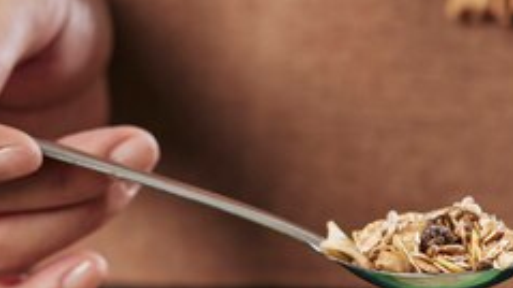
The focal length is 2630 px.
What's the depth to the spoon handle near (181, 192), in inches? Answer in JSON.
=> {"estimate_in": 27.5}
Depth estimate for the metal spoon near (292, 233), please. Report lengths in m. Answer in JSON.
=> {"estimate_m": 0.719}
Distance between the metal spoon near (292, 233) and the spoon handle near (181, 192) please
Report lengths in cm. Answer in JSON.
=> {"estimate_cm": 3.7}
